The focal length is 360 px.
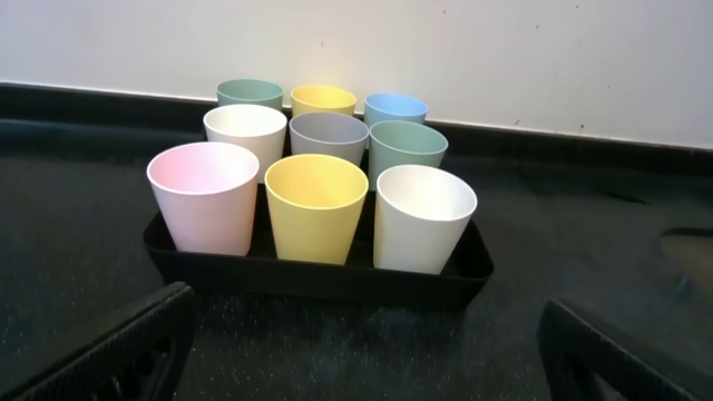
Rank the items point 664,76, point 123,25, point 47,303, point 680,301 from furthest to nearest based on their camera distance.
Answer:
point 664,76 > point 123,25 > point 680,301 > point 47,303

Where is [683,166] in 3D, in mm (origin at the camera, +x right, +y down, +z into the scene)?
(521, -54, 557)

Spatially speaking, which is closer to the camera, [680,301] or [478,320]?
[478,320]

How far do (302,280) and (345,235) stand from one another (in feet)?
0.149

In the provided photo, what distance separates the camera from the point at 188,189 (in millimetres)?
285

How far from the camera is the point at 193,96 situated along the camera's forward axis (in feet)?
1.514

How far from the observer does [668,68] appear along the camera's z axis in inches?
19.37

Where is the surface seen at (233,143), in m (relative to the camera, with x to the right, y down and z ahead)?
(-0.099, -0.050, 0.311)

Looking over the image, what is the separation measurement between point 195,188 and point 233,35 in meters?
0.229

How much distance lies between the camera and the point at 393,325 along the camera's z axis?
265mm

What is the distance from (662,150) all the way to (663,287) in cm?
31.1

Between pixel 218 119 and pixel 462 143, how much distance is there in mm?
327

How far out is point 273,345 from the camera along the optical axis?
241mm

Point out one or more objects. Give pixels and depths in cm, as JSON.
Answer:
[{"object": "black tray", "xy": [318, 282], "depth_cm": 26.3}]

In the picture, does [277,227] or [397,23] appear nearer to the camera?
[277,227]

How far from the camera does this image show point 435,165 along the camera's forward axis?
13.18 inches

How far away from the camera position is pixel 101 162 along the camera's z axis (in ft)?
1.333

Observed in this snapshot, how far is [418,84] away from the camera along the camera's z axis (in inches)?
18.55
